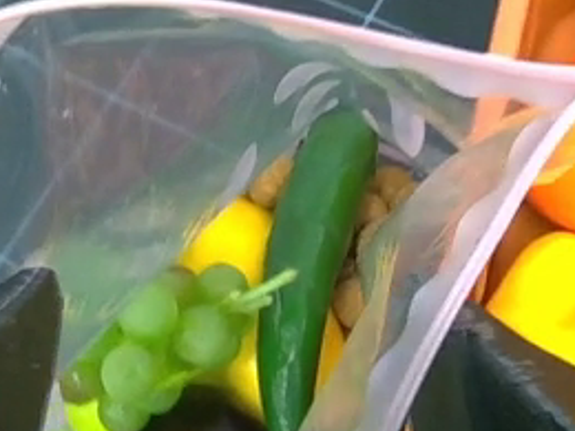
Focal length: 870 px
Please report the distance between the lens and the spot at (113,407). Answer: 31.1 cm
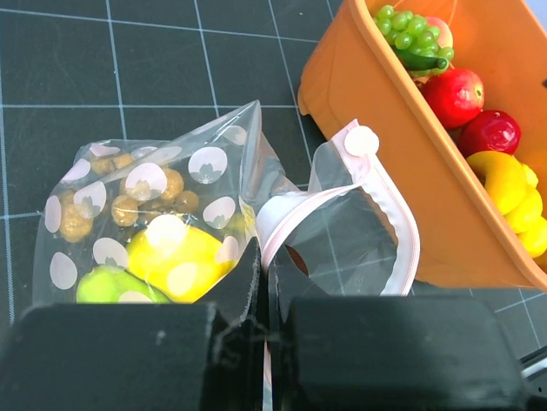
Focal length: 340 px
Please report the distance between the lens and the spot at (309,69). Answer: 39.5 cm
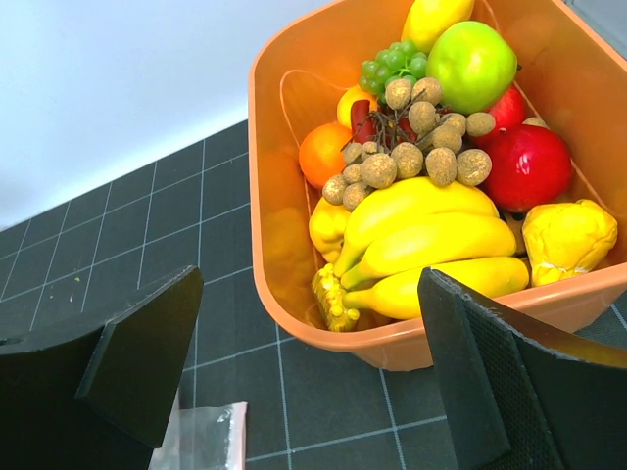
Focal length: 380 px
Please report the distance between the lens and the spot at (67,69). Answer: 57.5 cm
